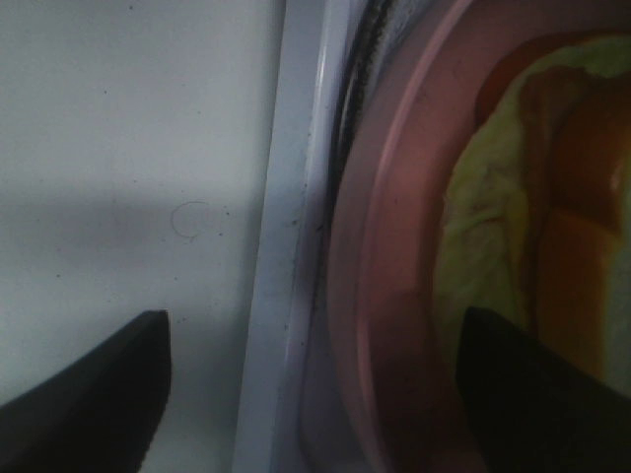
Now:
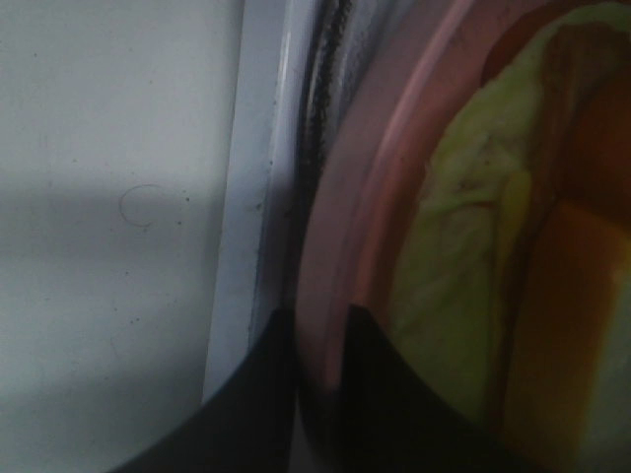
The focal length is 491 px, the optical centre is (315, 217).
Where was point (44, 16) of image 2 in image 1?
[113, 58]
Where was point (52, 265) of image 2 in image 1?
[114, 271]
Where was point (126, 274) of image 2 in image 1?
[175, 279]
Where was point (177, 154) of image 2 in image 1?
[220, 174]
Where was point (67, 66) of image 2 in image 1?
[130, 100]
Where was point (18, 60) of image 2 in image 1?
[90, 96]
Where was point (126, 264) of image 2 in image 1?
[175, 270]
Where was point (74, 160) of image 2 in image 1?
[134, 180]
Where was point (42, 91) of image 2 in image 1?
[110, 121]
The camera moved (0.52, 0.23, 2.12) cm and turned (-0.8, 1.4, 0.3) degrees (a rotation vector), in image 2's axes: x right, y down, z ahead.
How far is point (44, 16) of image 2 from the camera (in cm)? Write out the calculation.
In image 1: (113, 58)
Lens distortion: small
Corrected for the turn = (113, 58) rotated by (0.8, -1.4, -0.3) degrees = (97, 50)
Disparity in x = 97 - 44 = 53 px
Pixels from centre = 97 - 315 = -218 px
Depth = (focal length * move right - pixels from centre * move ahead) / disparity = (491 * 0.52 - (-218) * 2.12) / 53 = (255.32 - (-462.16)) / 53 = 717.48 / 53 = 13.5 cm
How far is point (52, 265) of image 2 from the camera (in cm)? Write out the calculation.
In image 1: (114, 271)
Lens distortion: small
Corrected for the turn = (114, 271) rotated by (0.8, -1.4, -0.3) degrees = (100, 266)
Disparity in x = 100 - 52 = 48 px
Pixels from centre = 100 - 315 = -215 px
Depth = (focal length * move right - pixels from centre * move ahead) / disparity = (491 * 0.52 - (-215) * 2.12) / 48 = (255.32 - (-455.8)) / 48 = 711.12 / 48 = 14.8 cm
